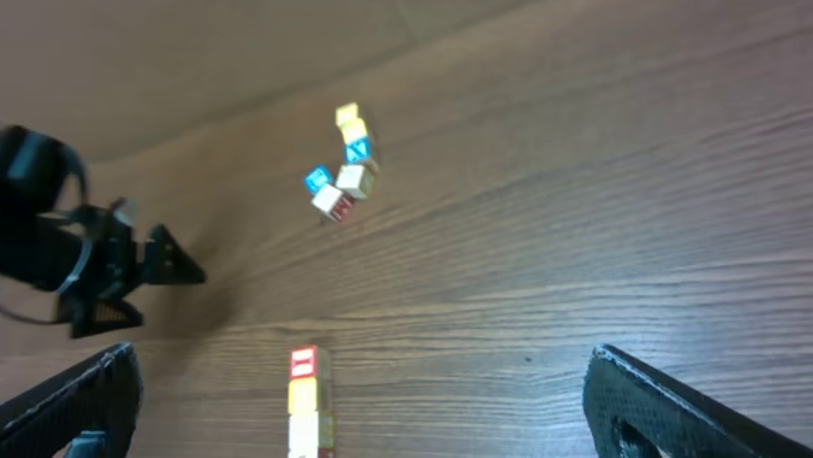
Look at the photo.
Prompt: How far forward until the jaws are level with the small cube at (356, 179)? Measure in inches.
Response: 17 in

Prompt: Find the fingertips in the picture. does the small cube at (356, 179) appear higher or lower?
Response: higher

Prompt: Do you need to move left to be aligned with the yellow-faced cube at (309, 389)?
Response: yes

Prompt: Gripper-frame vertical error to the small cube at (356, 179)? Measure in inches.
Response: down: 5 in

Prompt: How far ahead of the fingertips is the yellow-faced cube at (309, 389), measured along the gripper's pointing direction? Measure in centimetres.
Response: 25 cm

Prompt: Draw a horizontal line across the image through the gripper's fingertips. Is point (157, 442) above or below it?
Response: below

